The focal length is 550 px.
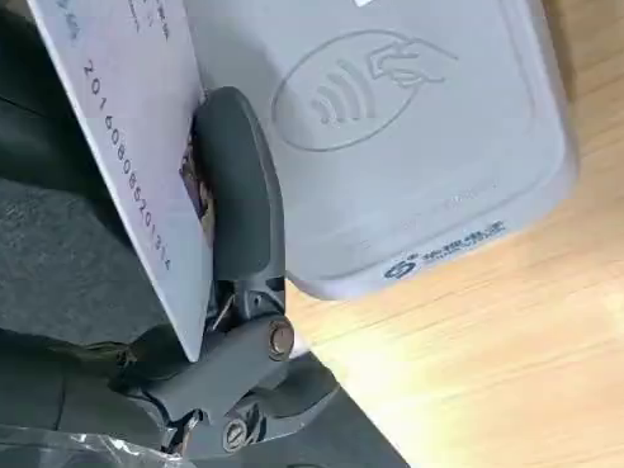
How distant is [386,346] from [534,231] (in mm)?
77

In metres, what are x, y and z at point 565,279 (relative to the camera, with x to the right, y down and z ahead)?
(0.096, 0.018, 0.227)

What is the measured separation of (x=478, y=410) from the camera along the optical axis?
29.3 centimetres

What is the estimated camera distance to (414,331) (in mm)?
239

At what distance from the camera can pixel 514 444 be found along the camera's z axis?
0.325 meters

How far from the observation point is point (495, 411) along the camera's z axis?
11.65 inches

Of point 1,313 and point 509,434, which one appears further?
point 1,313

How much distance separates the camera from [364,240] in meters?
0.158

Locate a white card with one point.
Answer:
(114, 102)

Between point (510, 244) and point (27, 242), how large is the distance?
1.160 m

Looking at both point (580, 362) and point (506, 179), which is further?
point (580, 362)

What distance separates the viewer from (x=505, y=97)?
13.5cm

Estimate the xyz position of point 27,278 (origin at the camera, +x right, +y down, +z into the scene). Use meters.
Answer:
(-0.671, 0.105, 1.209)

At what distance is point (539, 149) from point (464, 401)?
6.86 inches

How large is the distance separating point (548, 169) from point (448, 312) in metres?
0.095

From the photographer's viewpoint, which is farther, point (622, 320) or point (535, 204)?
point (622, 320)

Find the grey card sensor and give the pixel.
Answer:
[401, 102]

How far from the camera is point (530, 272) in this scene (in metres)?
0.221

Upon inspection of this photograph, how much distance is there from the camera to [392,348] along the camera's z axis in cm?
24.6
